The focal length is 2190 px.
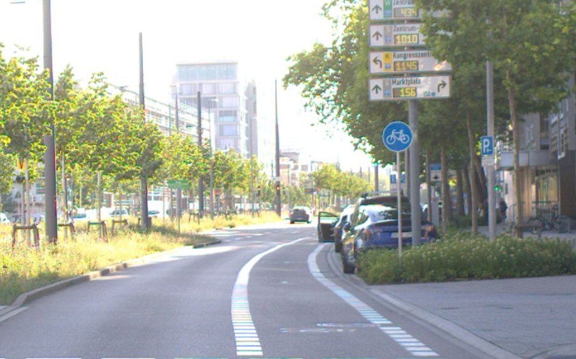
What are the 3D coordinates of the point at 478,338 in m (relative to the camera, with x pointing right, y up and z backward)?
(2.08, -1.73, -24.07)

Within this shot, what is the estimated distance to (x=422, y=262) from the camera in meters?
43.5

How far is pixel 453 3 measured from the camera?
154ft

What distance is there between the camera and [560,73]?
1793 inches

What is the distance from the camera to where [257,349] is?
72.8 feet

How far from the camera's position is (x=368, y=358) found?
68.5ft

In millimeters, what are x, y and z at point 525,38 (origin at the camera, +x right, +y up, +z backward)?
(4706, 2798, -44058)

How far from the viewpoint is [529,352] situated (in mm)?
21477

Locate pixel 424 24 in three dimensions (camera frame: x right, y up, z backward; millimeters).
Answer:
(2891, 3278, -47057)

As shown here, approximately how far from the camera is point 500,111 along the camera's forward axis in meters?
53.9

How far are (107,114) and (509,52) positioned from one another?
23.1m

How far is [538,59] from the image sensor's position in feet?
148

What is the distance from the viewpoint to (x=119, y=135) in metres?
75.4
